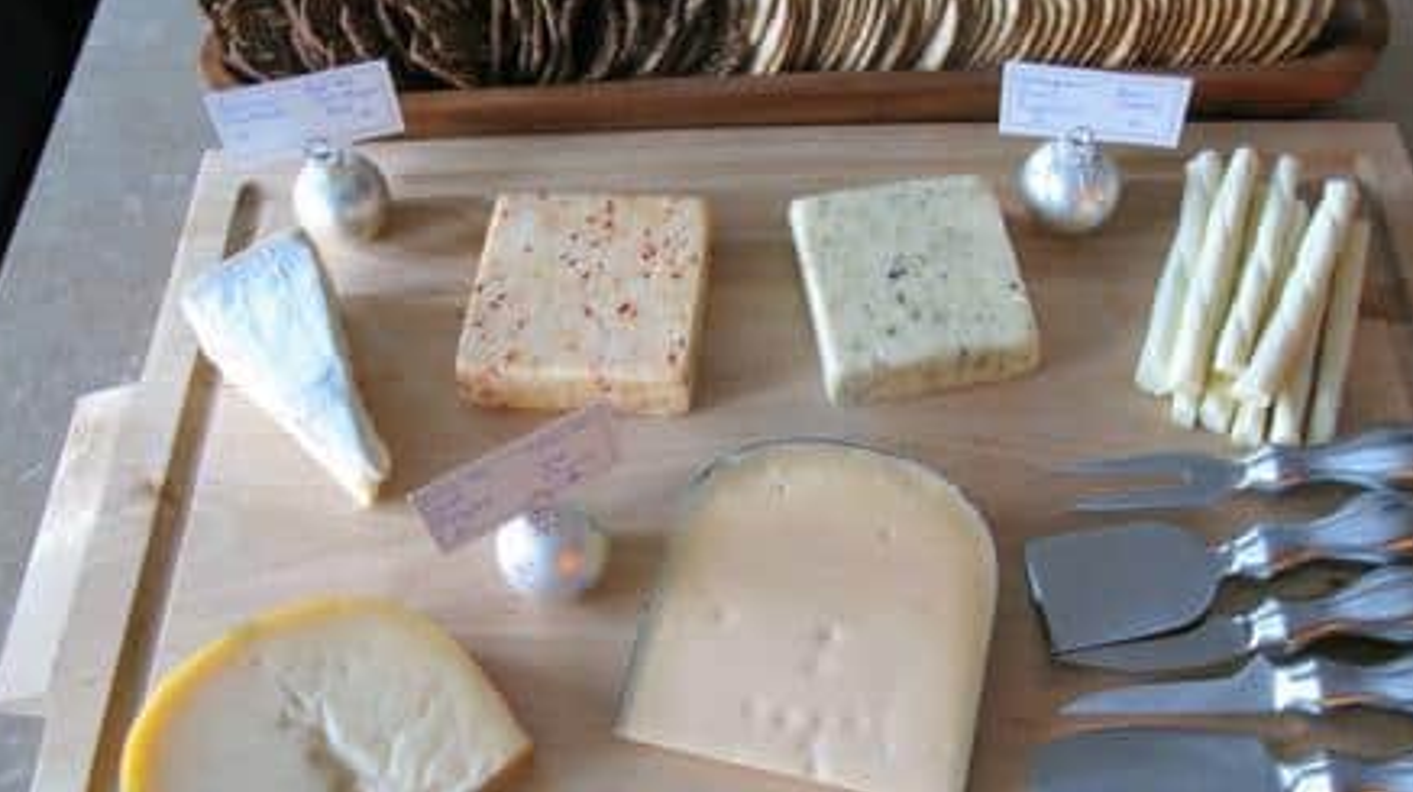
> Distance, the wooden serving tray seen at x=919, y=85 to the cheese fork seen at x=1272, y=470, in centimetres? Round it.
23 cm
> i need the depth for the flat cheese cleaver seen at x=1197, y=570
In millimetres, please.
655 mm
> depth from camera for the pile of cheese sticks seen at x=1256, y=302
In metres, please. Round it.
0.70 m
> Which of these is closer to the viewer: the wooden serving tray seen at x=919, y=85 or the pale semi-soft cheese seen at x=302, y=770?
The pale semi-soft cheese
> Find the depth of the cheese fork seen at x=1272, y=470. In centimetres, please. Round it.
68 cm
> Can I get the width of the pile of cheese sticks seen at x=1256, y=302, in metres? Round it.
0.08 m
